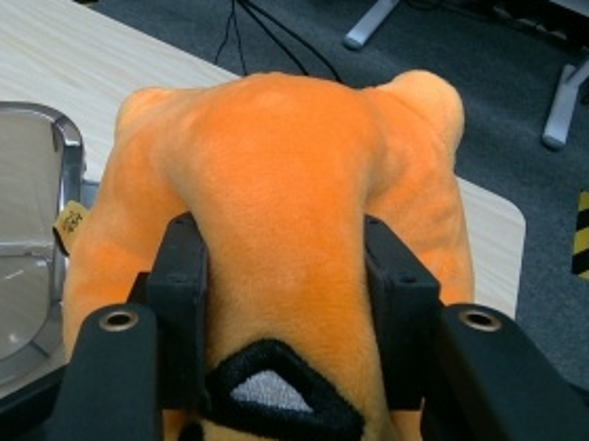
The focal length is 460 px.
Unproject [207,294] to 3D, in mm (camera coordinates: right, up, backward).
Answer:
(-15, -13, -80)

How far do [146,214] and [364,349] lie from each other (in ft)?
0.19

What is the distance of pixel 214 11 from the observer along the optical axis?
1659 millimetres

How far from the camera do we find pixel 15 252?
1.079ft

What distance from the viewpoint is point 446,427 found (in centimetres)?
7.3

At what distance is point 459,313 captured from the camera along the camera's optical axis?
0.249 ft

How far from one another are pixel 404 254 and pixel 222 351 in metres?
0.04

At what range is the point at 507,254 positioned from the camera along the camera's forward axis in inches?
17.92

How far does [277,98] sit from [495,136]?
5.508ft

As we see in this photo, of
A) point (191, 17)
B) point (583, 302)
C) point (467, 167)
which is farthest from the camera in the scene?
point (191, 17)

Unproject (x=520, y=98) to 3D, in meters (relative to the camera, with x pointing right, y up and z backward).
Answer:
(0.812, 0.447, -1.780)

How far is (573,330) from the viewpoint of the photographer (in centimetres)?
122.4

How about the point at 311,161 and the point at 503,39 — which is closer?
the point at 311,161

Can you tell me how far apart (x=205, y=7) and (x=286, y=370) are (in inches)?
71.53

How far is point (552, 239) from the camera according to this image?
139.1 cm

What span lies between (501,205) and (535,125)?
139.9cm

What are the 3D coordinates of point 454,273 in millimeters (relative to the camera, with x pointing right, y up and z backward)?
(41, -14, -127)

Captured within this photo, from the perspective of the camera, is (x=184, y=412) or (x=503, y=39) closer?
(x=184, y=412)

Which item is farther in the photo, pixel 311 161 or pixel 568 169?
pixel 568 169

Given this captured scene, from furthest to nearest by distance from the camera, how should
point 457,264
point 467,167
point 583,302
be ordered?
1. point 467,167
2. point 583,302
3. point 457,264

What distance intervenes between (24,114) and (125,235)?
0.19 meters

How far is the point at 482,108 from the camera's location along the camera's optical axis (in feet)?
5.54

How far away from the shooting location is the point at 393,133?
0.388 feet
